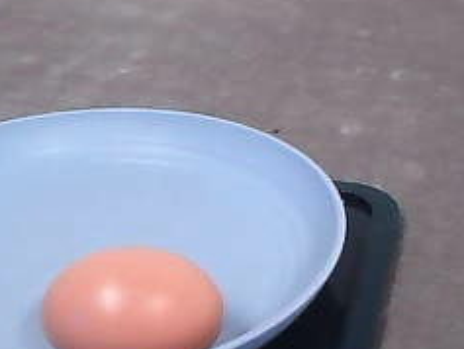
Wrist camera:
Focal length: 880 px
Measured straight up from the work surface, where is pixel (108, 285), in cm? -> Relative to the work surface, the height of pixel (108, 285) is 4.4 centimetres.
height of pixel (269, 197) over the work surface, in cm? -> Pixel (269, 197) is 1.7 centimetres above the work surface.
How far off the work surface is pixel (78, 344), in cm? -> Relative to the work surface, the height of pixel (78, 344) is 2.9 centimetres.
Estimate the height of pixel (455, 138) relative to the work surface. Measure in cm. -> Pixel (455, 138) is 0.0 centimetres above the work surface.
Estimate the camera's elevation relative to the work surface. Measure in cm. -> The camera is 21.8 centimetres above the work surface.
